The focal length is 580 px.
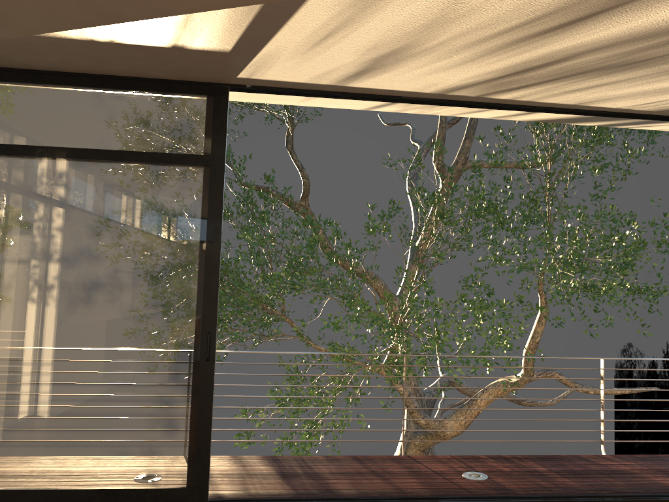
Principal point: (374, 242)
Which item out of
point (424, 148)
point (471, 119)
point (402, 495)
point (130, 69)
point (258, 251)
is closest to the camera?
point (130, 69)

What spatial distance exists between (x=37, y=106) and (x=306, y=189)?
26.3 ft

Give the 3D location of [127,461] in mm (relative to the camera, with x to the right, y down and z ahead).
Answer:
(-1407, 1244, 3284)

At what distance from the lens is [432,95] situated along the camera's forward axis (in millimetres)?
3538

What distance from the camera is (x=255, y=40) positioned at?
8.20 feet

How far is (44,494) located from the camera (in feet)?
10.5

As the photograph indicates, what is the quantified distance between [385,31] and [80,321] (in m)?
2.40

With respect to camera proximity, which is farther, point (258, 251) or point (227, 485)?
point (258, 251)

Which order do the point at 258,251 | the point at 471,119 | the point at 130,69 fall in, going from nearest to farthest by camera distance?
the point at 130,69
the point at 258,251
the point at 471,119

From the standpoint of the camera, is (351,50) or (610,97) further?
(610,97)

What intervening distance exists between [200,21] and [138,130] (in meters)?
1.40

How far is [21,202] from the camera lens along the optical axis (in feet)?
10.9

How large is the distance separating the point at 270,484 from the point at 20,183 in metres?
2.37

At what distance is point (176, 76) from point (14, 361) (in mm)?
1862

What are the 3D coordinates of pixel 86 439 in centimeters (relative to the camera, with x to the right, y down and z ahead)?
(-163, 112, 327)

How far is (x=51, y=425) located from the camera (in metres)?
3.25

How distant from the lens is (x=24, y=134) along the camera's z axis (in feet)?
11.0

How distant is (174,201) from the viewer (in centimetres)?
343

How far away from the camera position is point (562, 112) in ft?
12.6

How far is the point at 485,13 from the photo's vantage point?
1990 mm

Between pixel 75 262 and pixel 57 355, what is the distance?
1.75 ft

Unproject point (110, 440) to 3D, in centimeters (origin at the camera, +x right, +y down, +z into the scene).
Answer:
(-151, 113, 328)
